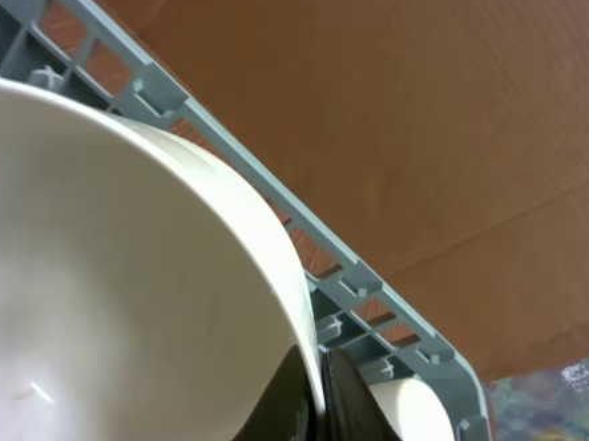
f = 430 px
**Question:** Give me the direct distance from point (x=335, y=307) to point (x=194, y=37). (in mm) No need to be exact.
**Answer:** 288

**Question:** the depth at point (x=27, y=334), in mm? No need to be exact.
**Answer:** 142

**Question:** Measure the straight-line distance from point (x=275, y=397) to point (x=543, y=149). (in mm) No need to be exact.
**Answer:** 397

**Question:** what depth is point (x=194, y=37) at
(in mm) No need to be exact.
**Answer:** 420

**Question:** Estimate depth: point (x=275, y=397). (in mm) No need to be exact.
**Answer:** 70

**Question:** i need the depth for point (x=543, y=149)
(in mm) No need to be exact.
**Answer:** 380

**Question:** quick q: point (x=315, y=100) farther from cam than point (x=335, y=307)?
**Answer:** yep

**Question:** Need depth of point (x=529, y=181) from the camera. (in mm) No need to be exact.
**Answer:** 398

